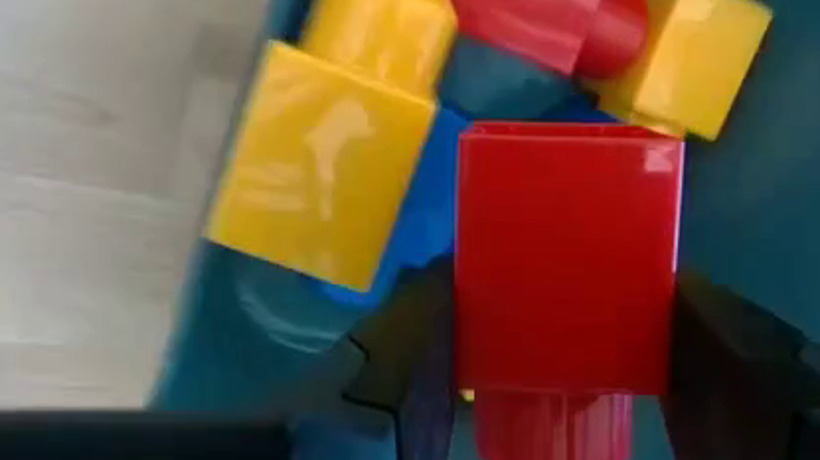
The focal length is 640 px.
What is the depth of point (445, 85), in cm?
17.7
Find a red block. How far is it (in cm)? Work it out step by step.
Position in the image: (566, 212)
Edges: (457, 257), (674, 262)
Span in the image = √((674 − 457)² + (262 − 257)²) = 217 px
Real span ≈ 3.0 cm
Distance = focal length × real span / span in the image = 640 × 3.0 / 217 = 8.8 cm
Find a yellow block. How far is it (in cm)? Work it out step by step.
Position in the image: (334, 129)
Edges: (283, 265), (353, 72)
Span in the image = √((353 − 283)² + (265 − 72)²) = 205 px
Real span ≈ 3.8 cm
Distance = focal length × real span / span in the image = 640 × 3.8 / 205 = 11.9 cm
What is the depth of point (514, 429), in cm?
9.5
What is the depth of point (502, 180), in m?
0.087
